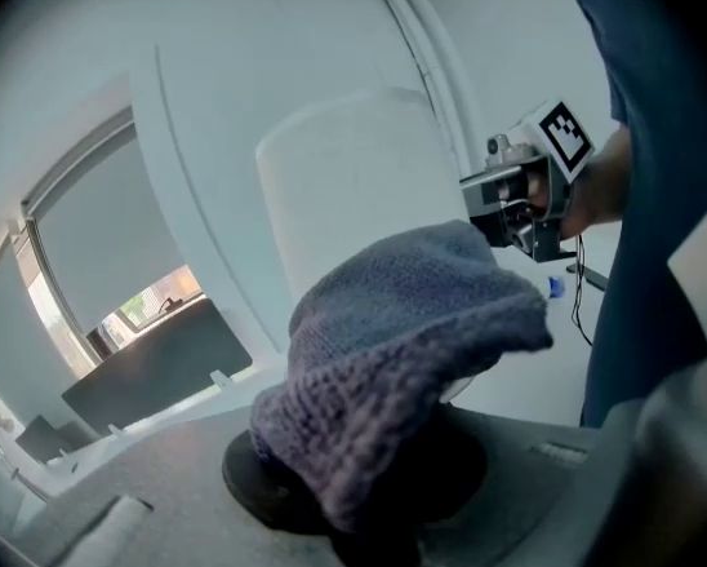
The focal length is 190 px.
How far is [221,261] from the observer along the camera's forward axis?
1.658 ft

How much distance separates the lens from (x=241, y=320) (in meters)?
0.56

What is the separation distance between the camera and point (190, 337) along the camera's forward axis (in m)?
0.43

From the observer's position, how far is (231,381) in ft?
1.69

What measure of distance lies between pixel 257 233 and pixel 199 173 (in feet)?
0.83

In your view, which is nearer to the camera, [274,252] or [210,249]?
[210,249]

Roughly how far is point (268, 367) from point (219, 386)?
0.18 metres

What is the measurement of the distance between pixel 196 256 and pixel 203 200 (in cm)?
16.3

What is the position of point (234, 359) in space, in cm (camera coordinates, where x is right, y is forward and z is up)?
(-36.1, 50.9, -22.5)

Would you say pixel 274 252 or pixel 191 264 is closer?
pixel 191 264

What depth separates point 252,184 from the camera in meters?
0.53

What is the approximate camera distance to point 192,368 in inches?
17.60

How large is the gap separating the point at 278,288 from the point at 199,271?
0.25 meters

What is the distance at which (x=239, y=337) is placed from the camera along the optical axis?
0.56 metres

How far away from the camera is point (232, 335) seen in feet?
1.62

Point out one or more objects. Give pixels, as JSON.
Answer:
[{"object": "cloth", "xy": [395, 354]}, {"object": "shade", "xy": [350, 187]}]

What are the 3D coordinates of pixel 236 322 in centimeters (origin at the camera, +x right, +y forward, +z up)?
(-37.0, 55.7, -11.9)
